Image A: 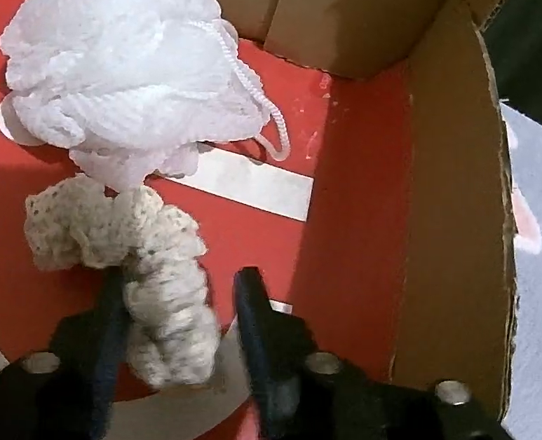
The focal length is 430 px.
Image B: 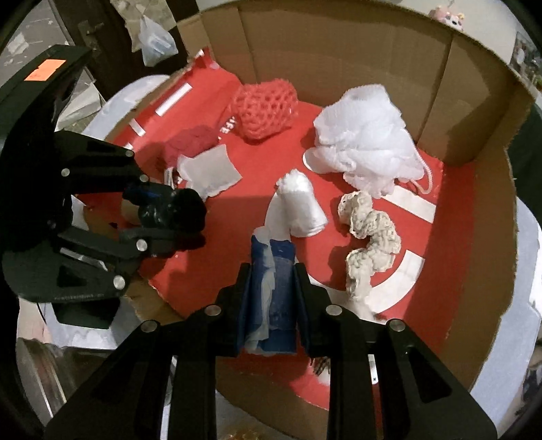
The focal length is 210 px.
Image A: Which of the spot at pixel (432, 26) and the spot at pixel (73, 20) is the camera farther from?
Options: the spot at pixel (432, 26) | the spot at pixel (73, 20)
the spot at pixel (432, 26)
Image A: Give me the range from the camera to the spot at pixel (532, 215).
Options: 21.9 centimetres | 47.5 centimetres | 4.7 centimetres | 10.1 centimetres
21.9 centimetres
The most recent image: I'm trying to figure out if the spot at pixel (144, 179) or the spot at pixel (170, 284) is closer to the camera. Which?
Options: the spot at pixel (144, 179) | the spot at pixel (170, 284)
the spot at pixel (144, 179)
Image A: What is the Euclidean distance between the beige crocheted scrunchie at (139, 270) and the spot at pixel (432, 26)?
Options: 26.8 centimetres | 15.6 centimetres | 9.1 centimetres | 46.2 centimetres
15.6 centimetres
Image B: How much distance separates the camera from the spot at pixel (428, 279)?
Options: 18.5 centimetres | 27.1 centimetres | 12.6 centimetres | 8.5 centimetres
12.6 centimetres
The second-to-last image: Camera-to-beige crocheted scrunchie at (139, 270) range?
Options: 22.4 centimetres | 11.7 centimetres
11.7 centimetres
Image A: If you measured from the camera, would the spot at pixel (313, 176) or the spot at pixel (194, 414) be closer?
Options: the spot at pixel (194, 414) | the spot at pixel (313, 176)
the spot at pixel (194, 414)
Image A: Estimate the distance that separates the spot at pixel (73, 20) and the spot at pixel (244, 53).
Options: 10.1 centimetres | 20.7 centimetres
10.1 centimetres
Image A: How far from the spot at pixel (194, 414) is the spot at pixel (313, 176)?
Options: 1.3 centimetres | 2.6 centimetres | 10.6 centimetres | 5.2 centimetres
10.6 centimetres
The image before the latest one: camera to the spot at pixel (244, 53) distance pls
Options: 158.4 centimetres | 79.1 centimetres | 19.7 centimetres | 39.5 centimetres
19.7 centimetres
